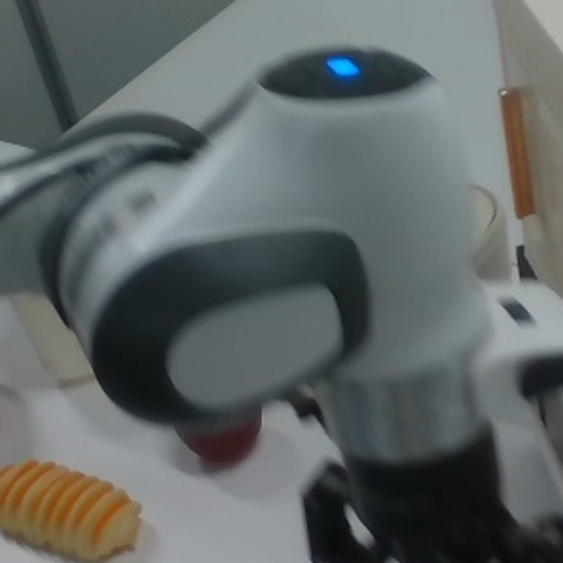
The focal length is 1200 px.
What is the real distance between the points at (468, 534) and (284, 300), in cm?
19.7
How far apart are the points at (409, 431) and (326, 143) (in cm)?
14.3
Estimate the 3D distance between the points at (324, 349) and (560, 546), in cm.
17.9
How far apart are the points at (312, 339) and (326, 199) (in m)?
0.055
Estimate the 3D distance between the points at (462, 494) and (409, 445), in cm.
4.7
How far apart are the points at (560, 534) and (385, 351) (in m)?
0.141
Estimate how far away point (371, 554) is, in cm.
61.8
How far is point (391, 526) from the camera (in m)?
0.564
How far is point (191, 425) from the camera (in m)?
0.480
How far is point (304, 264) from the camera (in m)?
0.460
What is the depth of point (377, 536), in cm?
61.8
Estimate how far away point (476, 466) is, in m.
0.555
